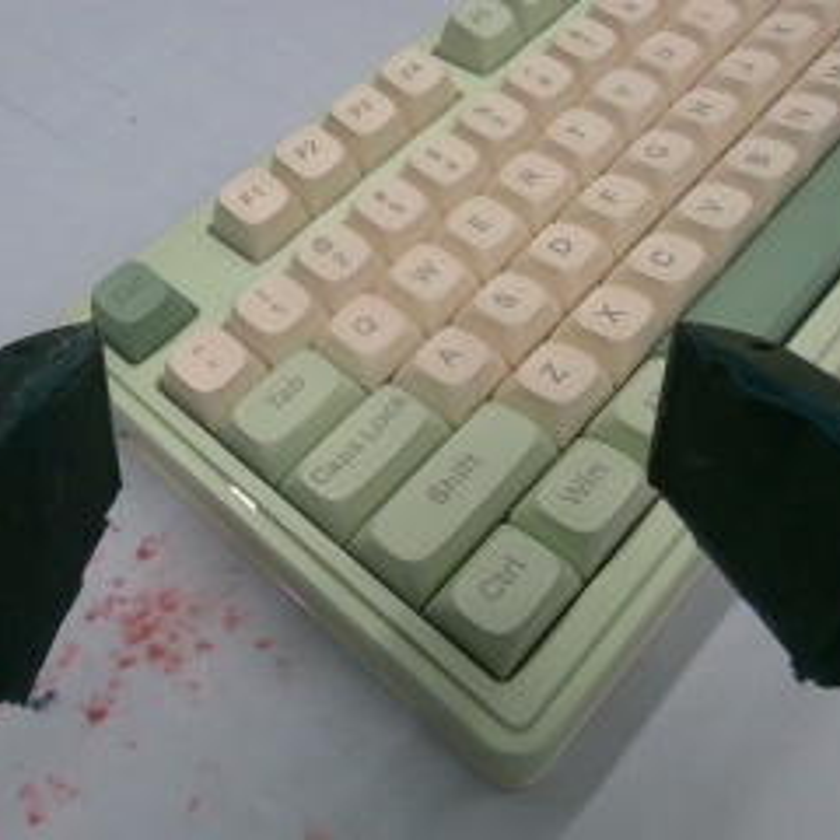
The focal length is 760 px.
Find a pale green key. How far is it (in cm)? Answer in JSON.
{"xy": [474, 481], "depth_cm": 13.9}
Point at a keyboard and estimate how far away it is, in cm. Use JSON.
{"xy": [607, 169], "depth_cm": 18.3}
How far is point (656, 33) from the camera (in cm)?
20.3
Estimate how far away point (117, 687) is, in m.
0.16
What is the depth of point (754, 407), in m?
0.09
